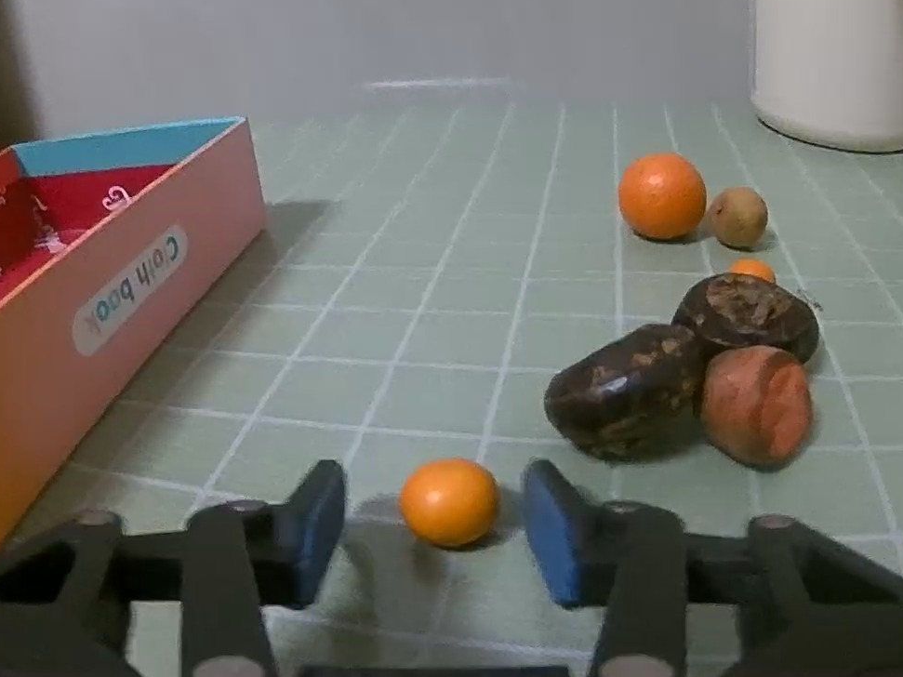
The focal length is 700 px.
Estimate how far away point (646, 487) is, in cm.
17.3
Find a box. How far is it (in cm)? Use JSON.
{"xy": [10, 304], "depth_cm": 17.4}
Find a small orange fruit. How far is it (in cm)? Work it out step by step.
Location: (661, 191)
Edges: (662, 152), (662, 239)
Apparent size = 239 - 152 = 87 px
Actual size ~ 3.8 cm
Distance = focal length * actual size / apparent size = 700 * 3.8 / 87 = 30.6 cm
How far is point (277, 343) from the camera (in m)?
0.255
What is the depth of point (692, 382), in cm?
16.7
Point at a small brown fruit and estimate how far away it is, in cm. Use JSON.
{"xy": [754, 401], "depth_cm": 15.9}
